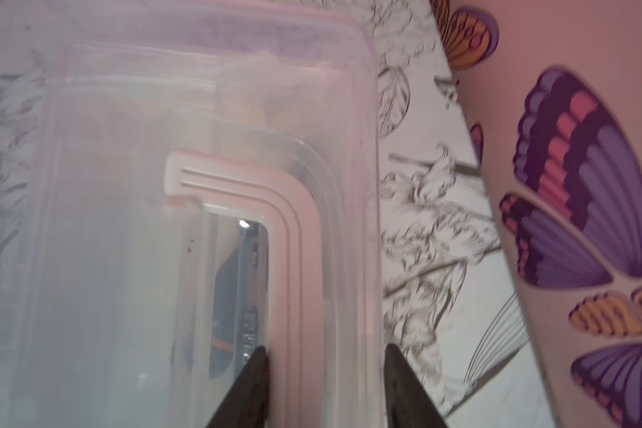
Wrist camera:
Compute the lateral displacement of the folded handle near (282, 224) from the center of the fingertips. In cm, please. Left: 1.6 cm.
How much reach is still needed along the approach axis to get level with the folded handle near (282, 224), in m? Approx. 0.027 m.
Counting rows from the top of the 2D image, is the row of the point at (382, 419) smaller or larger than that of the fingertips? Larger.
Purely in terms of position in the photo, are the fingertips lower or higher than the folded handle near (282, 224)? Lower.
